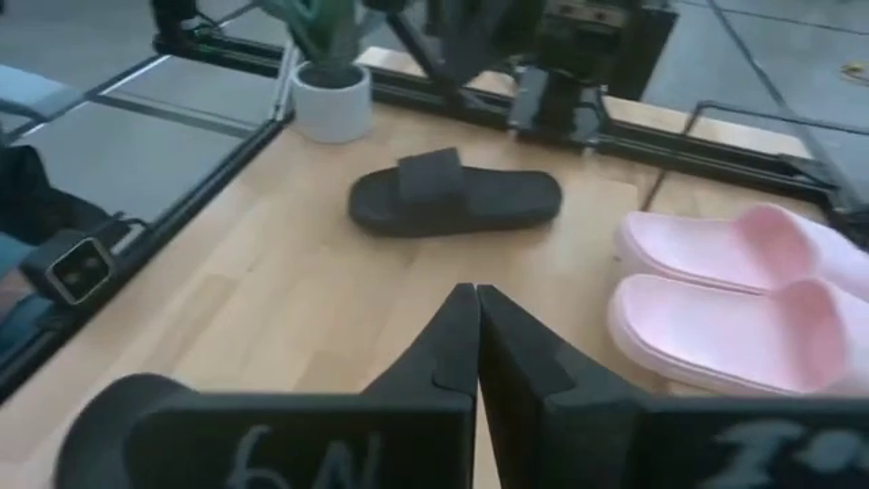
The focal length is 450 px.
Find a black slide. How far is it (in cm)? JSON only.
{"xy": [432, 197], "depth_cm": 44.2}
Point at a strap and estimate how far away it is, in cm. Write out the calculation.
Position in the image: (429, 170)
Edge pixels: (399, 188), (463, 177)
Size in the image = sqrt((463 - 399)^2 + (188 - 177)^2) = 65 px
Physical size ≈ 6.6 cm
Distance = focal length * physical size / size in the image = 450 * 6.6 / 65 = 45.7 cm
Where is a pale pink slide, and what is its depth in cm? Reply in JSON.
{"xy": [750, 253], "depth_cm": 38.7}
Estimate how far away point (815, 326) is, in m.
0.311
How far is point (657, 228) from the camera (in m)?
0.393
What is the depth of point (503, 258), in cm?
46.1
